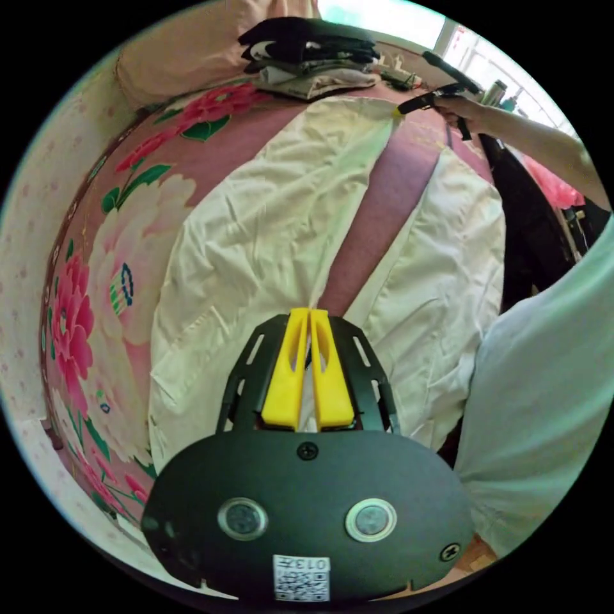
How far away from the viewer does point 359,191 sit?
0.22 m

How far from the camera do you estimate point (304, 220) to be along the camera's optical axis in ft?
0.73

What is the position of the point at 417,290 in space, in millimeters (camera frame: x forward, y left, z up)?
(209, -139, 28)

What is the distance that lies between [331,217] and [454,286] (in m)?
0.20

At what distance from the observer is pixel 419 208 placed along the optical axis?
0.22 metres

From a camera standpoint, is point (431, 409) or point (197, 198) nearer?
point (431, 409)

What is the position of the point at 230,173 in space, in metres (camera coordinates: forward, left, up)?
(0.249, 0.142, 0.250)

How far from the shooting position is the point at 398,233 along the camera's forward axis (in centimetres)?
21.9

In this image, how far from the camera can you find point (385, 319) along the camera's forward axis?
0.21 metres

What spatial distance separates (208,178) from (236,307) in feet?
0.88

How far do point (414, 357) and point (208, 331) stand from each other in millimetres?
270

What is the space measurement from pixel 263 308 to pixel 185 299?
11.2cm

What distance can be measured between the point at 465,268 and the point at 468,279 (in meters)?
0.02

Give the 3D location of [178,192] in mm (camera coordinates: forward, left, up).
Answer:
(255, 261, 238)

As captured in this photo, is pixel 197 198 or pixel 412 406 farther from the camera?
pixel 197 198

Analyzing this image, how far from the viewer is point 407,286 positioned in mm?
210

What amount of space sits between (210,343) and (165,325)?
8.5 cm

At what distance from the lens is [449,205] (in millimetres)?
220

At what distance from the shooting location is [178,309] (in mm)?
213

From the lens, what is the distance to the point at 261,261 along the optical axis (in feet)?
0.70
